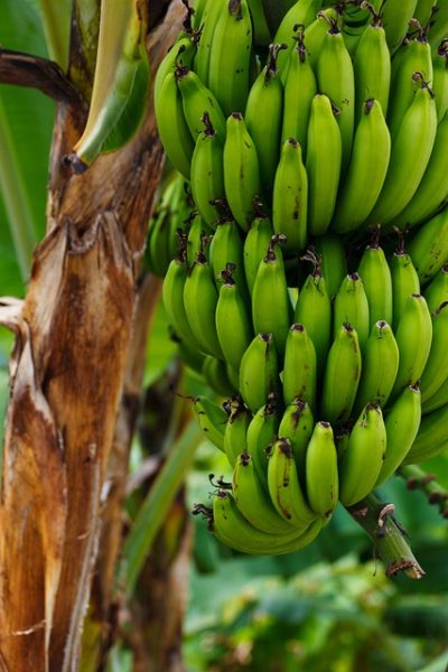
From the lens, the curved banana at (323, 164) is about 1.40 meters away.
The true width of the single banana at (338, 84) is 0.04 meters.
The real width of the green banana at (408, 157) is roughly 0.04 meters.
